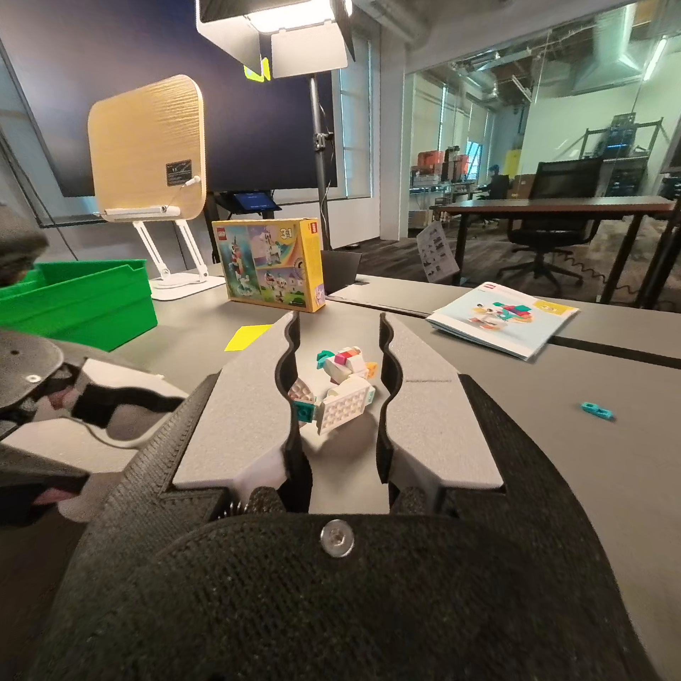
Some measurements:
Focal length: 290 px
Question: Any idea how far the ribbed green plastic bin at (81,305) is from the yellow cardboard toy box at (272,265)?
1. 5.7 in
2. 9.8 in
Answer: 2. 9.8 in

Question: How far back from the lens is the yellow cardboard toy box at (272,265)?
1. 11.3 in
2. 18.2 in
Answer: 2. 18.2 in

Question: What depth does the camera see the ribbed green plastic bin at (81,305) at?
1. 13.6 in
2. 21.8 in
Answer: 1. 13.6 in

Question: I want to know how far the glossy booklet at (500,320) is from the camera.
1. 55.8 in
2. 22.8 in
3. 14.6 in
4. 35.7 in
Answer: 3. 14.6 in

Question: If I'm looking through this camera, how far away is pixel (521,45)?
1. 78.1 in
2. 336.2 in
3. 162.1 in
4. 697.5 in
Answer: 3. 162.1 in

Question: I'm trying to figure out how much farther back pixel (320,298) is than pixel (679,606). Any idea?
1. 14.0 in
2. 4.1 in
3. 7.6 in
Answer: 1. 14.0 in

